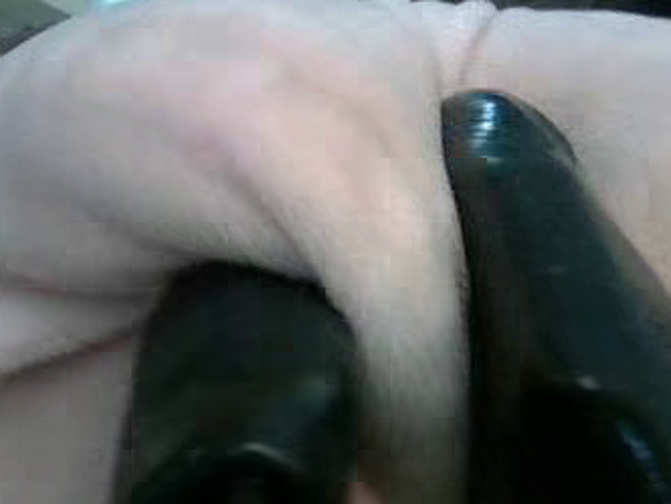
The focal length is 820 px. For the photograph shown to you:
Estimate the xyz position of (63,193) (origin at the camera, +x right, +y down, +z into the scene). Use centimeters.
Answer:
(-2.3, -0.5, 6.6)

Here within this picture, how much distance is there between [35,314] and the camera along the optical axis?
73 millimetres

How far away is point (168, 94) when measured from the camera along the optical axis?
0.208ft

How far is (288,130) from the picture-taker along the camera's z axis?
0.200 ft

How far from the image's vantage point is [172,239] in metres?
0.063

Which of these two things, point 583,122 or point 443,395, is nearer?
point 443,395

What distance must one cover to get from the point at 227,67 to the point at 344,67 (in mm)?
11

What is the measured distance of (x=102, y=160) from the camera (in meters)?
0.064

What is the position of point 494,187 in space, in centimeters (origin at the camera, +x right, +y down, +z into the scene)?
(1.2, -0.5, 6.5)

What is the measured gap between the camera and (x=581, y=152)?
90 millimetres

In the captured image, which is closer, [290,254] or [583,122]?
[290,254]

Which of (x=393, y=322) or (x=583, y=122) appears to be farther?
(x=583, y=122)

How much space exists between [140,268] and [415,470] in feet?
0.087

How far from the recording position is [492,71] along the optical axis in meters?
0.099

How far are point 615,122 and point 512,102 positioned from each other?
1.5cm

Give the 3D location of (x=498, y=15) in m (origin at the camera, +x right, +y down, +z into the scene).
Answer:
(0.021, -0.031, 0.107)

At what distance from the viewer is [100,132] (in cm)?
6.4

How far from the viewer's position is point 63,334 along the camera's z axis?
0.073m
